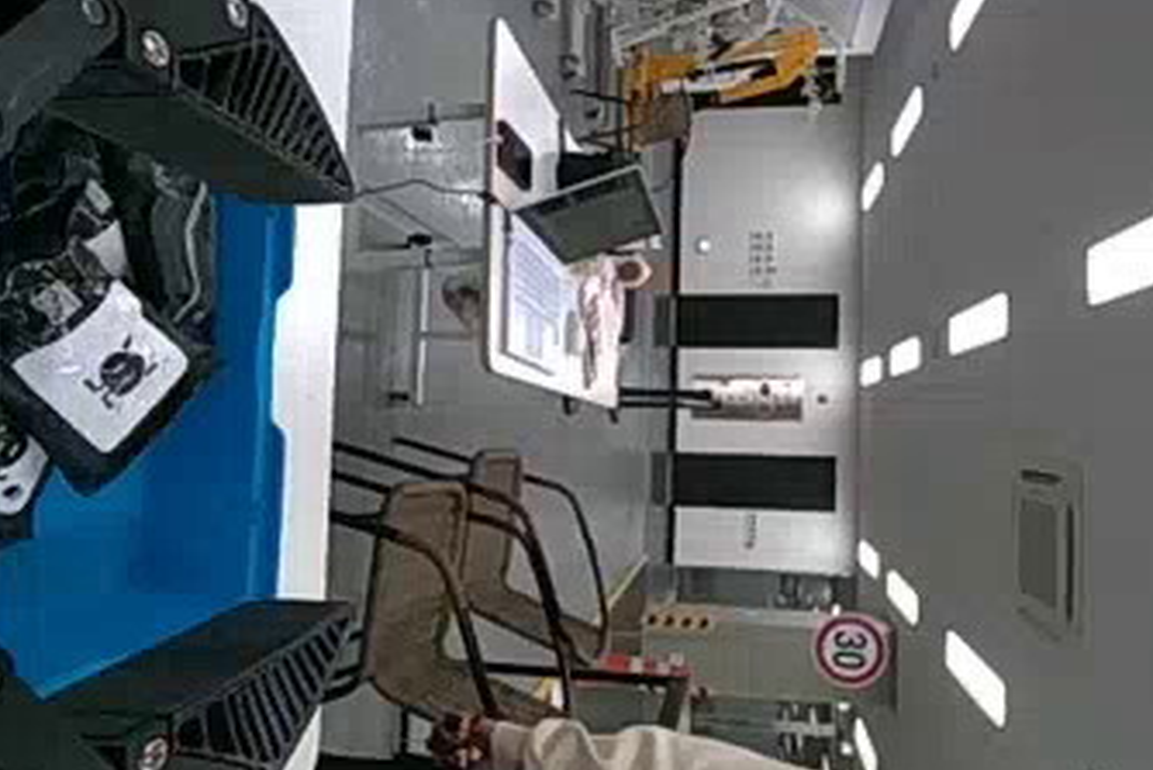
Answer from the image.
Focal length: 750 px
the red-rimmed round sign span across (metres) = 0.4
